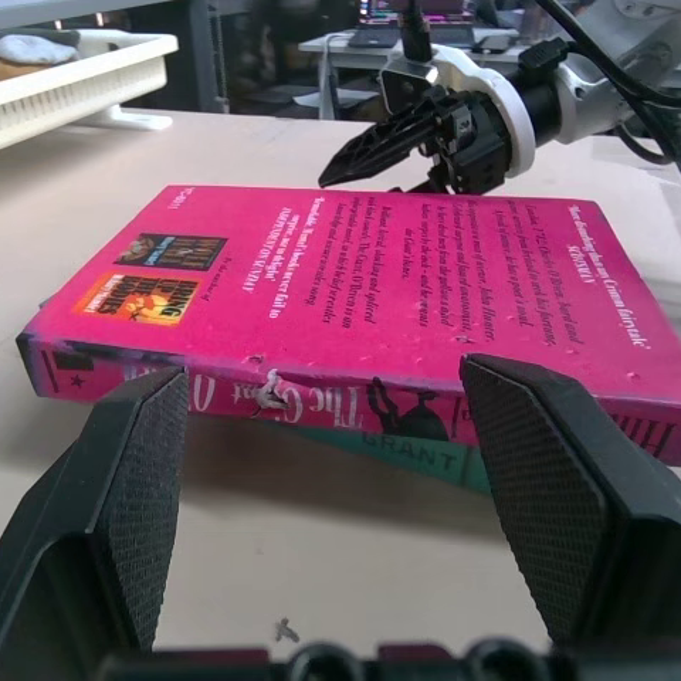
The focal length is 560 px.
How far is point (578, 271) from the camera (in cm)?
23.1
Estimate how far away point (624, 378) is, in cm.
17.9
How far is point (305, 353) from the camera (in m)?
0.196
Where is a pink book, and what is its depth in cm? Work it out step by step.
Position in the image: (390, 297)
Opposite edges: (75, 276), (678, 338)
Apparent size = √((678 - 75)² + (338 - 276)²) = 606 px
Actual size ≈ 23.8 cm
Depth = focal length × actual size / apparent size = 560 × 23.8 / 606 = 22.0 cm
